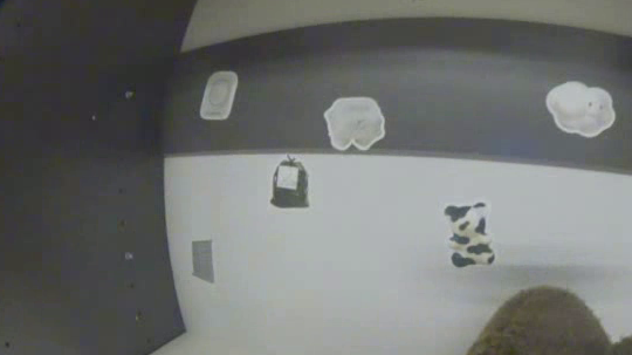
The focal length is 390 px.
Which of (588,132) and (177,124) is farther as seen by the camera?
(177,124)

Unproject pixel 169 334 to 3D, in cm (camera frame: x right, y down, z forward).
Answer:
(-17.3, 16.7, 34.9)

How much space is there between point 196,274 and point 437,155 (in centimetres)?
25.9

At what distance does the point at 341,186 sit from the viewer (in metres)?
0.276

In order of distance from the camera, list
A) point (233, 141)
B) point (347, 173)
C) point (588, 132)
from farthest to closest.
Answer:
point (233, 141) → point (347, 173) → point (588, 132)

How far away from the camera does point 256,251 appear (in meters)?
0.313

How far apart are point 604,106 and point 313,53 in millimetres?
218

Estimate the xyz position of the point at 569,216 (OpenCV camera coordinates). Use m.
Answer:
(0.167, 0.025, 0.206)

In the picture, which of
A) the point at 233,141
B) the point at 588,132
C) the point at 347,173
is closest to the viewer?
the point at 588,132

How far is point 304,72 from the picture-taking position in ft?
0.937

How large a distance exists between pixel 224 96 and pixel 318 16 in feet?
0.349

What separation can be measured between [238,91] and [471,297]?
26.6 centimetres

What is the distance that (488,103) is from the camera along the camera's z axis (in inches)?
8.99

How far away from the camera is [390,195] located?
0.260 meters

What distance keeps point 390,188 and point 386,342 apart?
0.140m

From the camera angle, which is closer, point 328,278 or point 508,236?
point 508,236

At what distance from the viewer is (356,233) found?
0.895ft

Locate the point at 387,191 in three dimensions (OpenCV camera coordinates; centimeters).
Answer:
(5.1, 1.1, 26.1)

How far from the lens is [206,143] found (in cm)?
32.9

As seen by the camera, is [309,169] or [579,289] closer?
[579,289]

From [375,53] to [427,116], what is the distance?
0.069 metres

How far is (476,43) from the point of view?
231 millimetres

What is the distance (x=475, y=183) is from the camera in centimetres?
23.4
